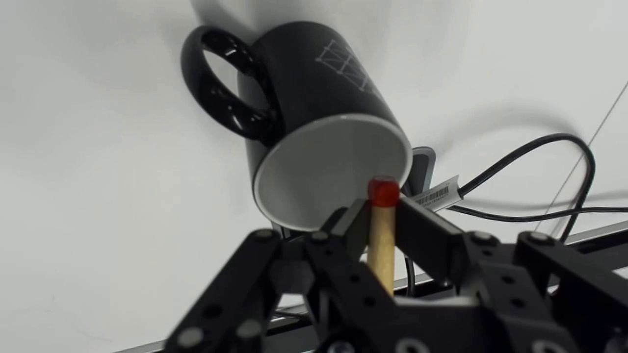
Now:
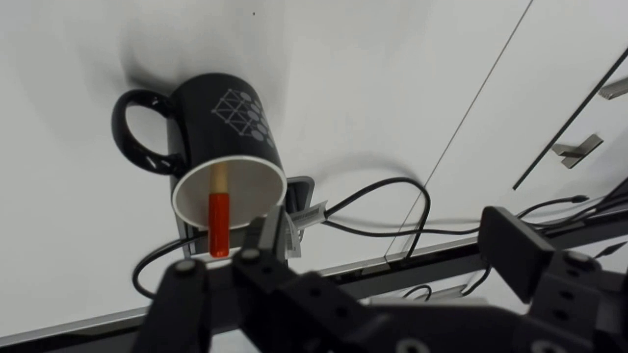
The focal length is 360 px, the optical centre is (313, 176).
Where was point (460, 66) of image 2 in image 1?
out of view
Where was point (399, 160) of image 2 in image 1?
[551, 111]
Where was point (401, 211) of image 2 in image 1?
[552, 184]
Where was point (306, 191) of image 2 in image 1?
[425, 167]
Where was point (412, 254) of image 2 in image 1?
[566, 241]
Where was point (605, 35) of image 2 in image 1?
out of view
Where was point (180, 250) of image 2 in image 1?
hidden
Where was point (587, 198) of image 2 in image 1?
out of view
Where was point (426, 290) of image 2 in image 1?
hidden
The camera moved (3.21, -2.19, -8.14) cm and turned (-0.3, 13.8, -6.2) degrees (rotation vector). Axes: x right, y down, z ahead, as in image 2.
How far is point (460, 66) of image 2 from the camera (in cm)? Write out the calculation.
Match in image 1: out of view, so can't triangulate
Depth ≈ 36.7 cm
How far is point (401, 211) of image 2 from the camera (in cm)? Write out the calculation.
Match in image 1: (552, 184)
Lens distortion: small
With the camera's turn undone = (552, 184) rotated by (0.3, -13.8, 6.2) degrees = (441, 200)
Disparity in x = 441 - 401 = 40 px
Pixels from centre = 441 - 313 = 128 px
Depth = (focal length × move right - pixels from centre × move ahead) / disparity = (360 × 3.21 - 128 × (-8.14)) / 40 = (1155.6 - (-1041.92)) / 40 = 2197.52 / 40 = 54.9 cm
